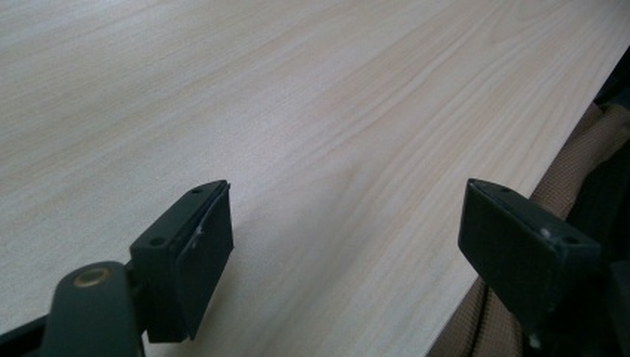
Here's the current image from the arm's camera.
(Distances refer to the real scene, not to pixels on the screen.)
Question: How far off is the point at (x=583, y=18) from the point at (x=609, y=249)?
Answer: around 17.0 cm

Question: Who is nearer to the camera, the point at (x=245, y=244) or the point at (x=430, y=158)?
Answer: the point at (x=245, y=244)

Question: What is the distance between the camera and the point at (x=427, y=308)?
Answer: around 13.1 cm

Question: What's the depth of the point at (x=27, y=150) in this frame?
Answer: around 11.6 cm

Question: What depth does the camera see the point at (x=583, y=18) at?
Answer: around 24.1 cm

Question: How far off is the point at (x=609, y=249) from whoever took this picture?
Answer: around 21.2 cm

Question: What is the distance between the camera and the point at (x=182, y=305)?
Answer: around 6.6 cm

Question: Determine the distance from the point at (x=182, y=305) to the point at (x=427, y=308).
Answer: around 10.1 cm

